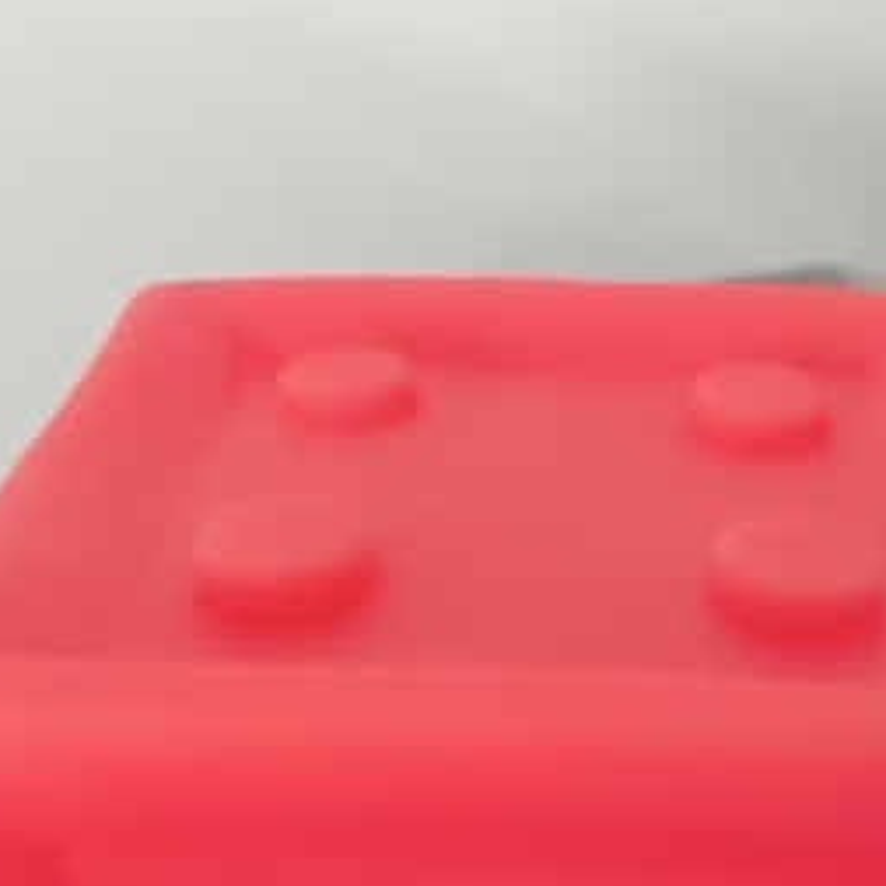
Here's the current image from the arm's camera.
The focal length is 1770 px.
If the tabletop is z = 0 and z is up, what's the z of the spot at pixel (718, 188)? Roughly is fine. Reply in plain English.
Its height is 0 centimetres.
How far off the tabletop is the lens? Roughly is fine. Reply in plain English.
The camera is at 22 centimetres.
